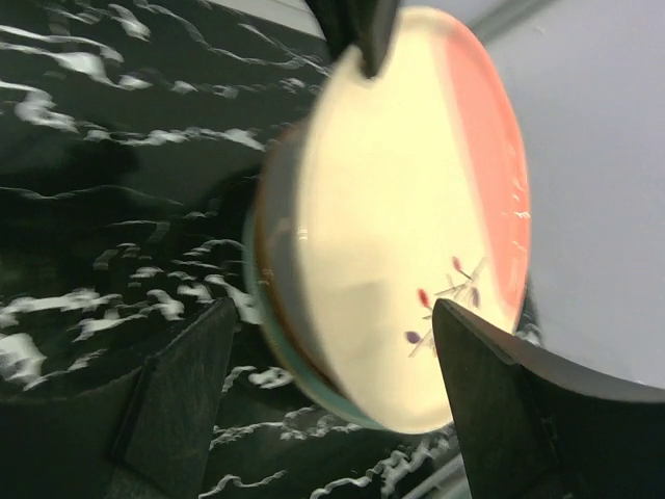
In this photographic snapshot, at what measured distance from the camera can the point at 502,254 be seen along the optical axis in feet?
0.847

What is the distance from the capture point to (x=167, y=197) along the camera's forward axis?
265 mm

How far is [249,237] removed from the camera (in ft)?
0.803

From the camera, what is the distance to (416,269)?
0.653ft

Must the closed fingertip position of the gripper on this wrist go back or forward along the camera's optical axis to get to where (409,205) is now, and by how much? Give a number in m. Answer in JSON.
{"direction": "forward", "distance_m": 0.047}

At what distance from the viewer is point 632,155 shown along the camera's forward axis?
45.2 cm

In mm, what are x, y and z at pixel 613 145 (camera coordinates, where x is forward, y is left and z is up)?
(465, -320, 126)

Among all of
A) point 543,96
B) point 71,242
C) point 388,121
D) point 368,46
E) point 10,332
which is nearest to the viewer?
point 368,46

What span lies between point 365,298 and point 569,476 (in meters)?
0.113

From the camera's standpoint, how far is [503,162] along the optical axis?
0.851 ft

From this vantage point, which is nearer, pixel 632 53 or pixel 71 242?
pixel 71 242

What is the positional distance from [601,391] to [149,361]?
8.6cm

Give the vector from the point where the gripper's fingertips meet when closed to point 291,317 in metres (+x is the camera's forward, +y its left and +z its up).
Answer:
(0.071, 0.023, -0.015)

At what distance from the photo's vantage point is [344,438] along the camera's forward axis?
31.7cm

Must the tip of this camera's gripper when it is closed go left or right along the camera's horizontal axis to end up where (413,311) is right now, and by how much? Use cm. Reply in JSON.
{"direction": "right", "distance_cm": 3.8}

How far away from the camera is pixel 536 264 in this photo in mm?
547

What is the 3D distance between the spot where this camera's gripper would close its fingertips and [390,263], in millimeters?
47

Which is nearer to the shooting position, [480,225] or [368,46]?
[368,46]

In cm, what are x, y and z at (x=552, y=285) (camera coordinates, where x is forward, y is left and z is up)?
(53.3, -28.4, -4.1)

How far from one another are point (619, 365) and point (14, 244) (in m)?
0.589

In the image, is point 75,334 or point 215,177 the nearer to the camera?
point 75,334

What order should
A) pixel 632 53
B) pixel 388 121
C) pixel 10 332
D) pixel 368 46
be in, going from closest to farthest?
pixel 368 46 < pixel 388 121 < pixel 10 332 < pixel 632 53

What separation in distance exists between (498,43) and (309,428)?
0.550 meters

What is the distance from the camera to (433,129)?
0.684 feet

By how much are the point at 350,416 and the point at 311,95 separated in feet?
0.878

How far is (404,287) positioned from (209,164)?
0.174 meters

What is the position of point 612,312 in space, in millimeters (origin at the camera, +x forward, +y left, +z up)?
(481, -329, -70)
